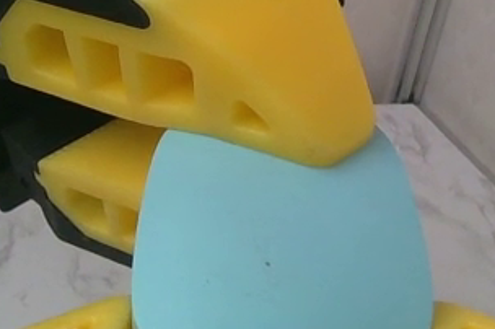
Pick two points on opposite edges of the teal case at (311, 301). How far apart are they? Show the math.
Real span ≈ 3.9 cm
Edge pixels: (132, 301), (432, 301)
Span in the image = 432 - 132 = 300 px
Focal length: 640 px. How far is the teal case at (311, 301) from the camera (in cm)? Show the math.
Distance from the camera = focal length * real span / span in the image = 640 * 3.9 / 300 = 8.3 cm
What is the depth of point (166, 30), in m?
0.09
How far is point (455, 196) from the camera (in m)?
0.68
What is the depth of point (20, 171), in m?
0.16
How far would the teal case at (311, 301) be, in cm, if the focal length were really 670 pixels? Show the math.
Distance from the camera = focal length * real span / span in the image = 670 * 3.9 / 300 = 8.7 cm
